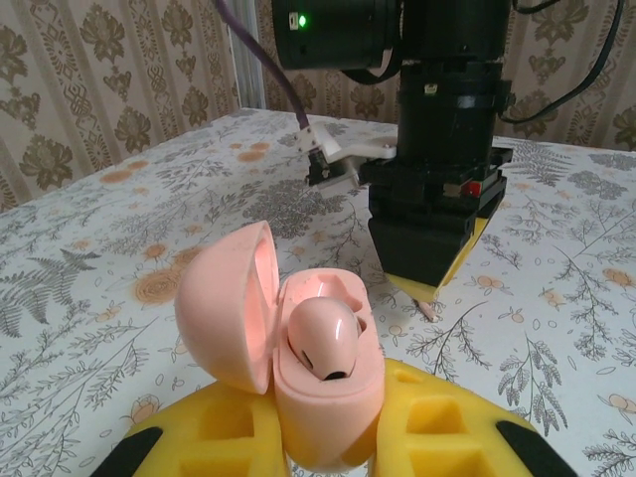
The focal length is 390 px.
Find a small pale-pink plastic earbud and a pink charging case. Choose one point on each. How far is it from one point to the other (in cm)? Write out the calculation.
Small pale-pink plastic earbud: pixel (323, 327), depth ≈ 6.5 cm
Pink charging case: pixel (233, 307), depth ≈ 6.0 cm
Difference in the image plane ≈ 1.5 cm
Depth difference = 6.5 − 6.0 = 0.5 cm
Distance = √(difference in the image plane² + depth difference²) = √(1.5² + 0.5²) = 1.6 cm
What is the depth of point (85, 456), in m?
0.21
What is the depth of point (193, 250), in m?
0.36
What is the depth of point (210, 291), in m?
0.06
